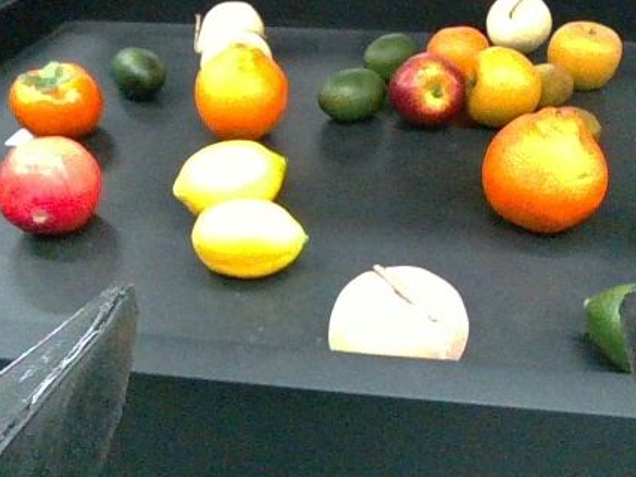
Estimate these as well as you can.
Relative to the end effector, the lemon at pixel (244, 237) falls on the left.
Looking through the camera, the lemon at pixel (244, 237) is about 426 mm away.
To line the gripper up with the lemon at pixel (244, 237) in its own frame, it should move 67 mm left and 183 mm down.
